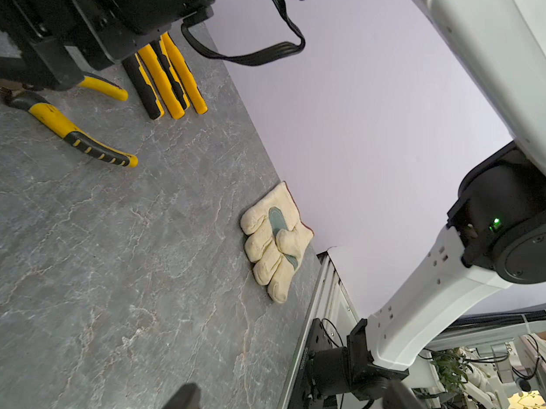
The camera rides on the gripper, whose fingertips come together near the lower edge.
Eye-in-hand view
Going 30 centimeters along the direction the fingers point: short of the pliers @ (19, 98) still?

no

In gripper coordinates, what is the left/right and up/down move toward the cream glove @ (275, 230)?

left: 1.9 centimeters, down: 14.2 centimeters

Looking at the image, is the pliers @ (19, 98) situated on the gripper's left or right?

left

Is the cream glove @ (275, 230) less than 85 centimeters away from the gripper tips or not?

yes

